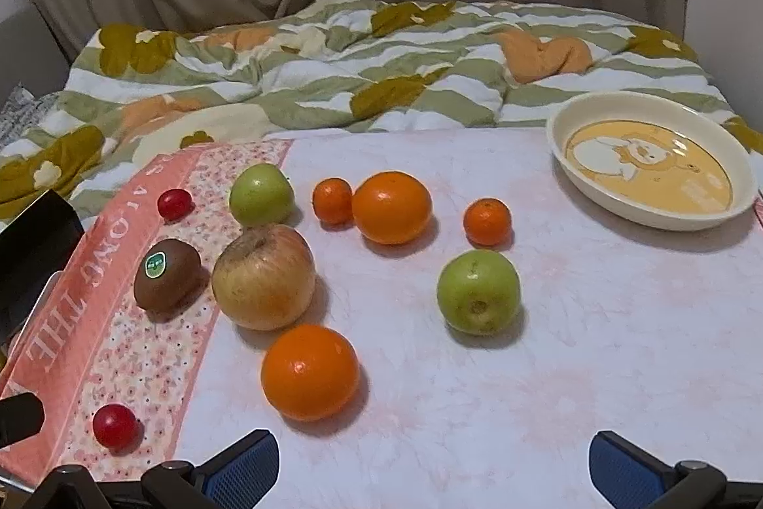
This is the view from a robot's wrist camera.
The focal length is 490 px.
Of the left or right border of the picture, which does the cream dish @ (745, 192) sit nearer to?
right
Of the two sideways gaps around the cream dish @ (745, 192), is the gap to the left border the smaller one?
no
